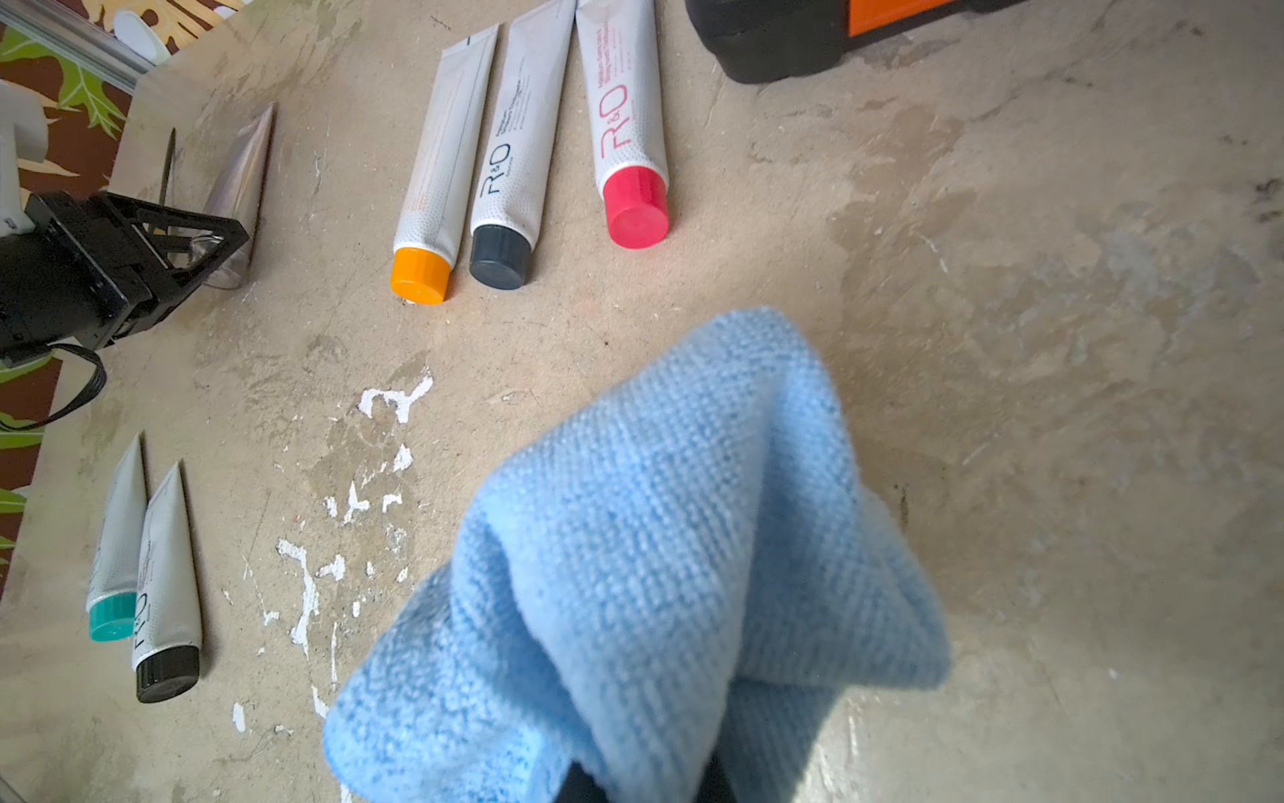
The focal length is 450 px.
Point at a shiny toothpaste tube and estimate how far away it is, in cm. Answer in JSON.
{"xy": [617, 160], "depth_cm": 19.1}
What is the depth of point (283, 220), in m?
0.358
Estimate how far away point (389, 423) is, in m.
0.268
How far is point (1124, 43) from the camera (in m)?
0.152
